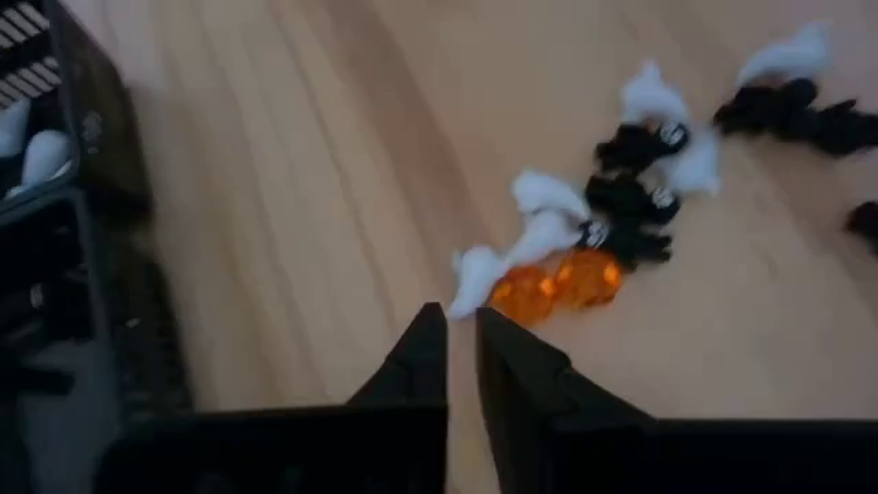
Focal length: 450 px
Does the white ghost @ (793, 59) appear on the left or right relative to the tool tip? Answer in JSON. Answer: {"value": "right"}
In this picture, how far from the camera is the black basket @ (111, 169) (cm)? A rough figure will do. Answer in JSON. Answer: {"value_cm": 18}
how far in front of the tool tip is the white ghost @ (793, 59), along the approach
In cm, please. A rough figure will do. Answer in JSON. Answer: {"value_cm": 9}
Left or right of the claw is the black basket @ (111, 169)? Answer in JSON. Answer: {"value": "left"}
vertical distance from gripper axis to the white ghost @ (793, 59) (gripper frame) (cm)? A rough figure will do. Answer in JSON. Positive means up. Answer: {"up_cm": 7}
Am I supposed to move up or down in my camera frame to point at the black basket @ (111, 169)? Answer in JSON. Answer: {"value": "up"}
